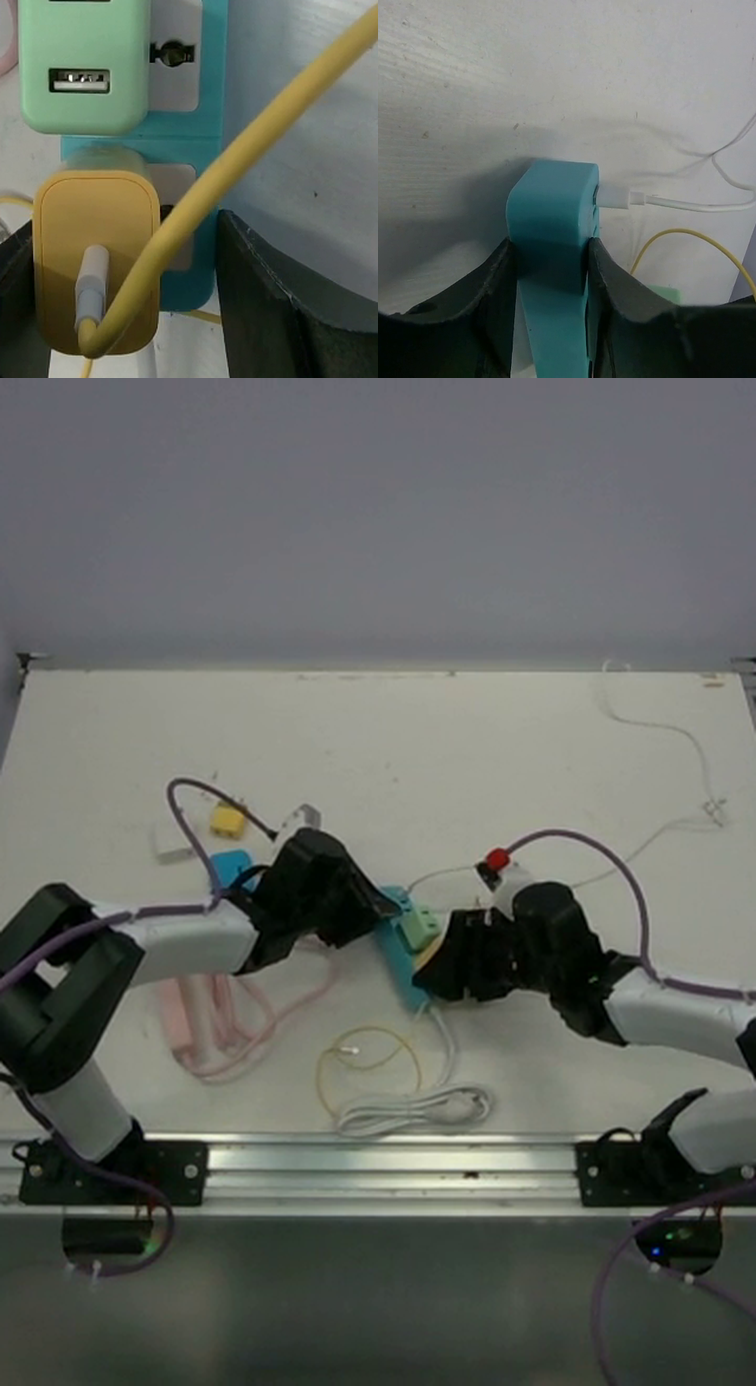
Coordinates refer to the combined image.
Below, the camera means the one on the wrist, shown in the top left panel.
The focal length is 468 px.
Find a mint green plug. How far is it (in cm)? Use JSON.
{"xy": [82, 33], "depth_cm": 9.9}
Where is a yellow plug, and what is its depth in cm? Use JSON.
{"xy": [65, 217], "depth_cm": 10.6}
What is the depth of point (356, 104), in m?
0.142
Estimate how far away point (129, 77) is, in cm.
10.1
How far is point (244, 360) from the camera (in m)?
0.097
